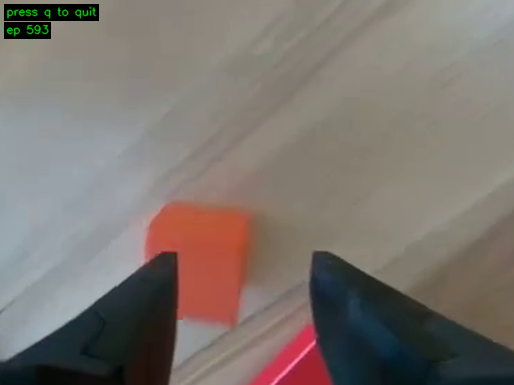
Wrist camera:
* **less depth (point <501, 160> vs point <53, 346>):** point <53, 346>
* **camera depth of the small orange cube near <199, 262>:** 15.4 centimetres
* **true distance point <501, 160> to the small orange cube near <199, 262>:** 10.5 centimetres
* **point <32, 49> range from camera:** 15.3 centimetres
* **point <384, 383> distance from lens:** 7.3 centimetres
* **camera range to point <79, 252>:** 17.3 centimetres
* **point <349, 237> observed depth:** 16.5 centimetres
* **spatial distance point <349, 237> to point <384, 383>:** 9.3 centimetres
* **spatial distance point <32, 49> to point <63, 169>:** 4.5 centimetres
